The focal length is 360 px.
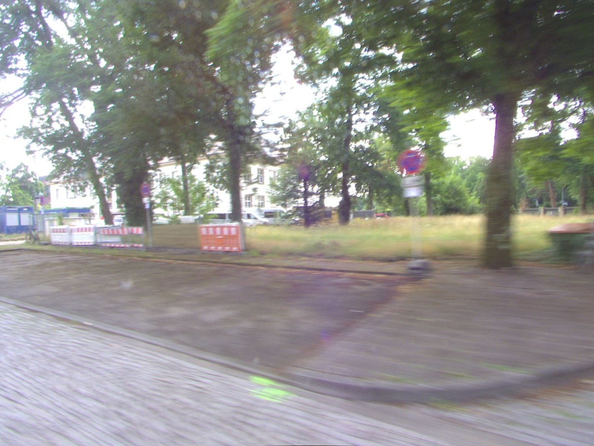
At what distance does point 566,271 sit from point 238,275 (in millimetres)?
7785

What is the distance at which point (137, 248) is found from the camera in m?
17.1

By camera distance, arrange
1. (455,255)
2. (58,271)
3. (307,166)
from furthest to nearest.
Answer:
(307,166), (58,271), (455,255)

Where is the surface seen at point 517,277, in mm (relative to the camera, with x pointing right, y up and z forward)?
(4463, -1066, 7200)

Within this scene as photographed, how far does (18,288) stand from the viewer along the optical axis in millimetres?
9036

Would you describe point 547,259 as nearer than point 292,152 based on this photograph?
Yes

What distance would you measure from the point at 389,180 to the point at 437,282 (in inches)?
1101

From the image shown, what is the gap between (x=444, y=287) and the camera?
679 centimetres

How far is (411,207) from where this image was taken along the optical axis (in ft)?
161

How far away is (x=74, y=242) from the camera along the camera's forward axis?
20.9 metres

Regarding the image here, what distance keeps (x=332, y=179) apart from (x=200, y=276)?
31.7m

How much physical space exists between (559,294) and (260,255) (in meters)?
8.95

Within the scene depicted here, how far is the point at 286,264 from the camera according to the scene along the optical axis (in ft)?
35.1

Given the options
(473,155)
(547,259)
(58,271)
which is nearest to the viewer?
(547,259)

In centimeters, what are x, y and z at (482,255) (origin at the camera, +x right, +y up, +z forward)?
(519, -86, 999)

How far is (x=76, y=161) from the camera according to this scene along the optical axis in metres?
20.5

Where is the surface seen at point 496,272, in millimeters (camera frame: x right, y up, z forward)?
(4309, -1036, 7681)

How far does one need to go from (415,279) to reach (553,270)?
3.11 metres

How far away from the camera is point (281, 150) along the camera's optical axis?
1412 cm

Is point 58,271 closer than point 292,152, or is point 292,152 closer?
point 58,271

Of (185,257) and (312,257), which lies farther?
(185,257)

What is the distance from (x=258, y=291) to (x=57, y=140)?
56.8ft

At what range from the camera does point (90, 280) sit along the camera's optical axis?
9643 millimetres
